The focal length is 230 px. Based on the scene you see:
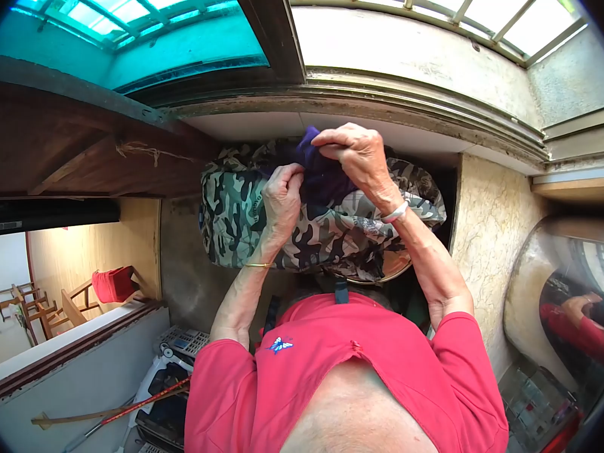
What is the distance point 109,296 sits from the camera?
1.189m

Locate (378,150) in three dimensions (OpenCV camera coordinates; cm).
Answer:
(10.0, -9.8, 28.2)

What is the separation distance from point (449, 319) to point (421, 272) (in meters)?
0.085

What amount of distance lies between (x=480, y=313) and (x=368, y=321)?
1.139 ft

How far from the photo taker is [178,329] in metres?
1.400

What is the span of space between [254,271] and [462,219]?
41.9 cm

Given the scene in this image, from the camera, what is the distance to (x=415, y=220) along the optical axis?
0.969ft

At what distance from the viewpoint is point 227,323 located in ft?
1.162

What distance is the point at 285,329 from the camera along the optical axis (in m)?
0.309

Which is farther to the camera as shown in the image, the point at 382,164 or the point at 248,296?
the point at 248,296

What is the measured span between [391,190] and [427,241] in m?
0.087

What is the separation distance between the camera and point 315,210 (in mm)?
427

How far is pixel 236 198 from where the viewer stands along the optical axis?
1.609 feet

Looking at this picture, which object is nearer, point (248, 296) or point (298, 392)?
point (298, 392)

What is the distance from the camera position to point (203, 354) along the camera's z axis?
0.287 meters

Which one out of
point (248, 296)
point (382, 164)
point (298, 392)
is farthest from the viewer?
point (248, 296)

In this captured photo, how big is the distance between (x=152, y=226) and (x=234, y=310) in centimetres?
141.8

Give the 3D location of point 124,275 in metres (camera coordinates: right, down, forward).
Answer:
(-1.297, 0.351, 1.313)

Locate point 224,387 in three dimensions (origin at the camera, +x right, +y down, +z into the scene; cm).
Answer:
(-8.9, 19.0, 21.6)

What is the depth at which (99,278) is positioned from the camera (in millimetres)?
1211

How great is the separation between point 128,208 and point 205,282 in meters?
0.844

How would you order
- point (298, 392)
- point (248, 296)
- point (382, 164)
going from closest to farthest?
1. point (298, 392)
2. point (382, 164)
3. point (248, 296)

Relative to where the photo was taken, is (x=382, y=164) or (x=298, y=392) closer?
(x=298, y=392)
